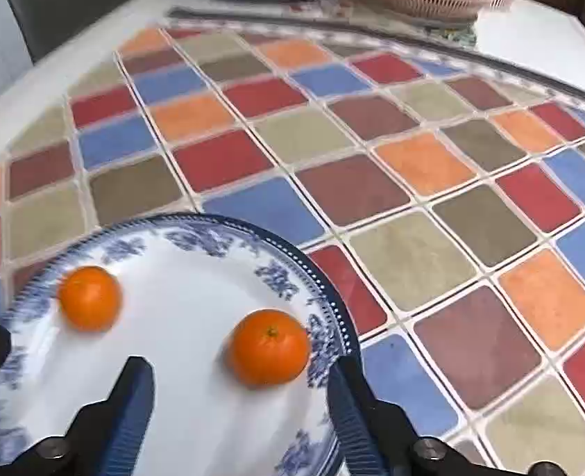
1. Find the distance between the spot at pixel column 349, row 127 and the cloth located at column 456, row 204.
Roughly 121 millimeters.
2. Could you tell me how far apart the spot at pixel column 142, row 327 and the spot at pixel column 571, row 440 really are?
I get 273 millimeters.
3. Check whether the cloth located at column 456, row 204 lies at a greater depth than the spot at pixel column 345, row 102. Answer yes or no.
no
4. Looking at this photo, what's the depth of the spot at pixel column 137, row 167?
About 339 millimeters from the camera.
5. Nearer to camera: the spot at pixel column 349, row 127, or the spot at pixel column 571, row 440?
The spot at pixel column 571, row 440.
